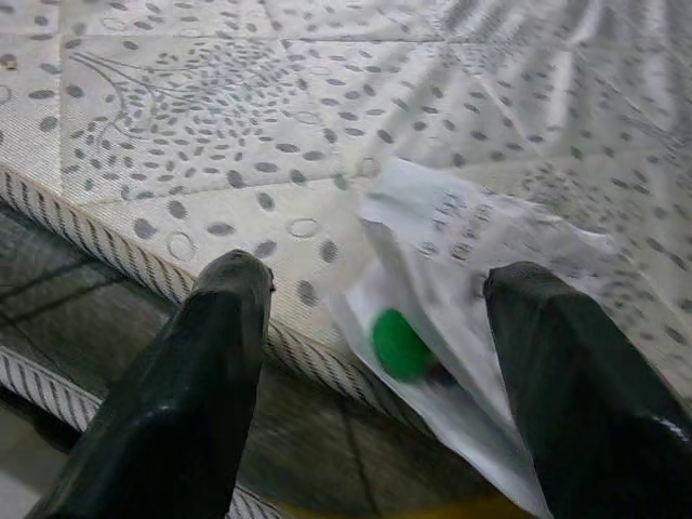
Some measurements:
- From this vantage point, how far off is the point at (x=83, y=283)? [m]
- 0.132 meters
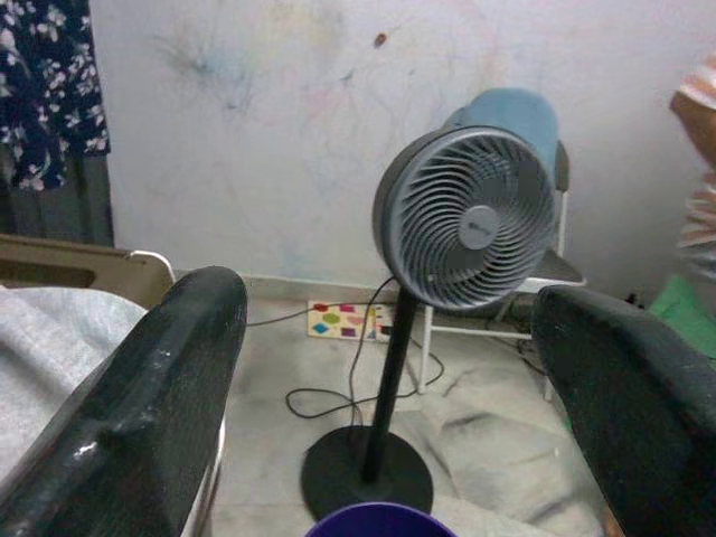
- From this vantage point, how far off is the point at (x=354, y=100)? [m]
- 1.253 meters
